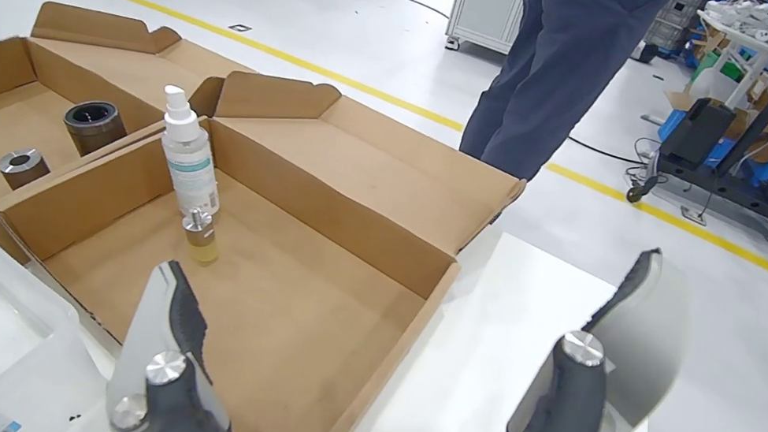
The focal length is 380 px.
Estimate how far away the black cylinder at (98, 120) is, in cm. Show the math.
Physical span ≈ 5.0 cm
Edge pixels: (70, 135), (117, 112)
Apparent span = √((117 − 70)² + (135 − 112)²) = 52 px
Depth = focal length × physical span ÷ apparent span = 380 × 5.0 ÷ 52 = 36.5 cm
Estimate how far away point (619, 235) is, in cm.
149.2
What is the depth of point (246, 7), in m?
2.61
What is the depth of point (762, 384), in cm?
110.0
